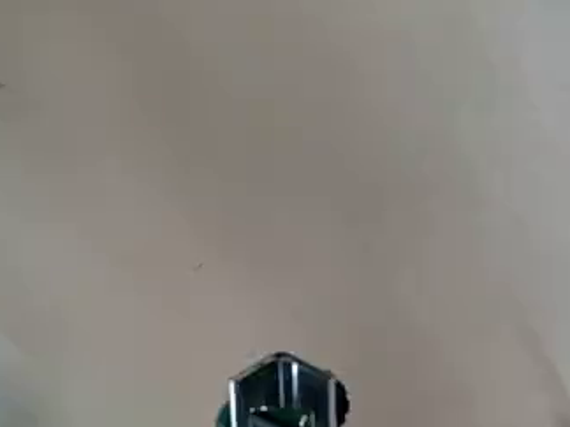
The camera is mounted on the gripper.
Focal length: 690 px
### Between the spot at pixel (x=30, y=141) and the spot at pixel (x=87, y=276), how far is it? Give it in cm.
13.1 cm

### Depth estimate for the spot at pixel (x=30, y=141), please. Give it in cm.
52.6 cm

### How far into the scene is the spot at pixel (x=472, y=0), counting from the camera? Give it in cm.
44.1 cm

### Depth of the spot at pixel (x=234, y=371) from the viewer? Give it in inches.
25.9 in

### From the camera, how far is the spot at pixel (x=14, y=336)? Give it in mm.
651 mm

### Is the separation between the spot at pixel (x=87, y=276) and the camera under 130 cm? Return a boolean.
true

